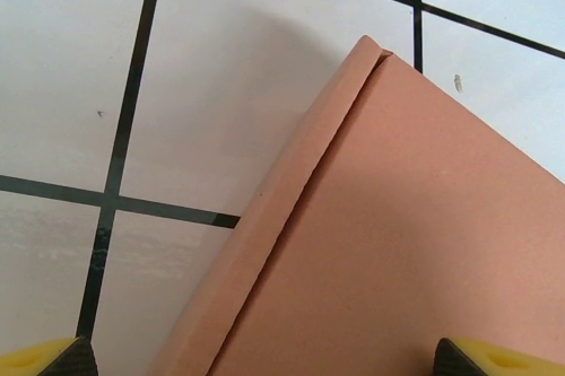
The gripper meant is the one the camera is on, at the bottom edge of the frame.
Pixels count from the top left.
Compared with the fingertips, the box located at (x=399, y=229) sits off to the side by 30 mm to the right.
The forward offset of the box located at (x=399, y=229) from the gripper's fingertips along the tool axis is 15 mm.
